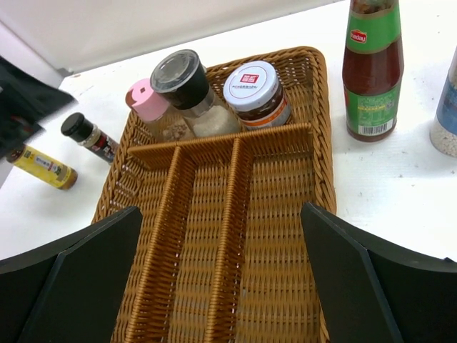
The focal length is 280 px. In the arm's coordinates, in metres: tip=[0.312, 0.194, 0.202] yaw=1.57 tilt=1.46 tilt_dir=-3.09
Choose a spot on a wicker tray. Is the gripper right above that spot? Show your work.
Wicker tray: pixel (221, 273)
Going straight down, the gripper lands at: (295, 278)
Error right in the picture ≈ -0.058 m
Error up in the picture ≈ 0.001 m
Picture right, in the arm's axes = (cos(yaw), sin(yaw)) = (cos(1.57), sin(1.57)) = (0.001, 1.000)
Picture up, in the arm's axes = (-sin(yaw), cos(yaw)) = (-1.000, 0.001)
Move = error right × picture right + error up × picture up = -0.058 × (0.001, 1.000) + 0.001 × (-1.000, 0.001) = (-0.001, -0.058) m
Goal = tip + move = (0.312, 0.194) + (-0.001, -0.058) = (0.311, 0.136) m
Distance to move = √((-0.001)² + (-0.058)²) = 0.058 m
Lined up (within 0.02 m)? 0.058 ≥ 0.02, so no
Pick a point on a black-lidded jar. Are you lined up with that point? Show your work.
Black-lidded jar: pixel (76, 128)
Going straight down, the gripper lands at: (295, 278)
Error right in the picture ≈ -0.266 m
Error up in the picture ≈ 0.214 m
Picture right, in the arm's axes = (cos(yaw), sin(yaw)) = (cos(1.57), sin(1.57)) = (0.001, 1.000)
Picture up, in the arm's axes = (-sin(yaw), cos(yaw)) = (-1.000, 0.001)
Move = error right × picture right + error up × picture up = -0.266 × (0.001, 1.000) + 0.214 × (-1.000, 0.001) = (-0.214, -0.266) m
Goal = tip + move = (0.312, 0.194) + (-0.214, -0.266) = (0.098, -0.072) m
Distance to move = √((-0.214)² + (-0.266)²) = 0.341 m
Lined up (within 0.02 m)? 0.341 ≥ 0.02, so no
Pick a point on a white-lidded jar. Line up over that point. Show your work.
White-lidded jar: pixel (254, 93)
Going straight down, the gripper lands at: (295, 278)
Error right in the picture ≈ 0.003 m
Error up in the picture ≈ 0.164 m
Picture right, in the arm's axes = (cos(yaw), sin(yaw)) = (cos(1.57), sin(1.57)) = (0.001, 1.000)
Picture up, in the arm's axes = (-sin(yaw), cos(yaw)) = (-1.000, 0.001)
Move = error right × picture right + error up × picture up = 0.003 × (0.001, 1.000) + 0.164 × (-1.000, 0.001) = (-0.164, 0.003) m
Goal = tip + move = (0.312, 0.194) + (-0.164, 0.003) = (0.148, 0.197) m
Distance to move = √((-0.164)² + 0.003²) = 0.164 m
Lined up already (within 0.02 m)? 0.164 ≥ 0.02, so no
